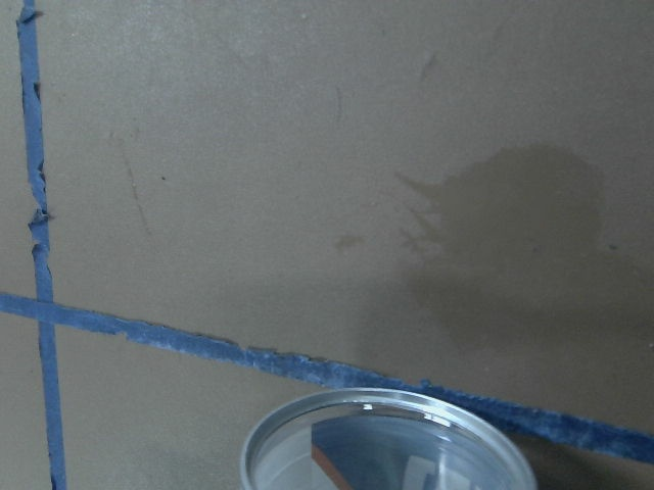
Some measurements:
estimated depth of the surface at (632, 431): 5.5 inches.
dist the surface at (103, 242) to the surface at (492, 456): 6.5 inches.
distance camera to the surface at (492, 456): 5.7 inches.
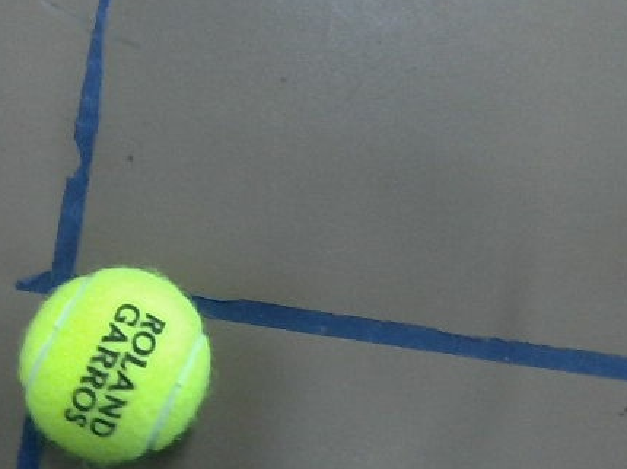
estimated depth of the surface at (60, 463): 11.2 inches.
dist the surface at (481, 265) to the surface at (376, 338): 2.2 inches.
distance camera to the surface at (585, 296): 11.8 inches.
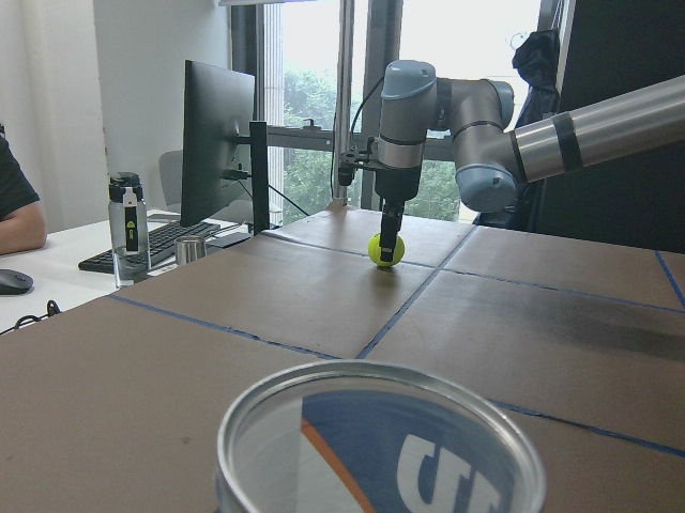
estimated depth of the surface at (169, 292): 29.9 inches.
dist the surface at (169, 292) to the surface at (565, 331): 22.7 inches.
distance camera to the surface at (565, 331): 27.0 inches.
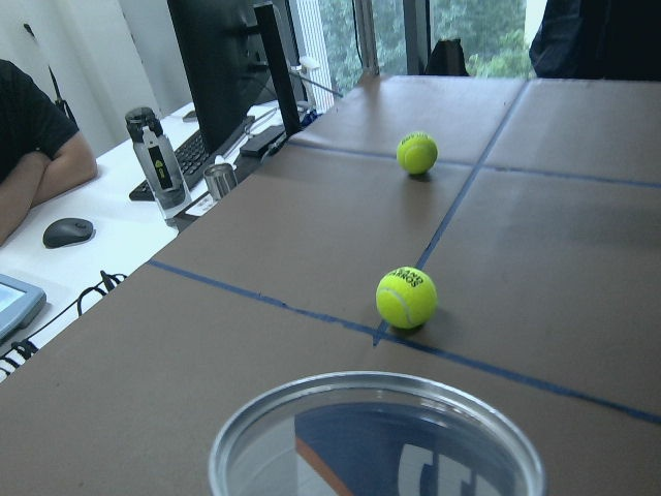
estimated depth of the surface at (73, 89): 87.8 inches.
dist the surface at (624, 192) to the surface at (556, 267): 8.0 inches.
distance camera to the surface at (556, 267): 23.3 inches.
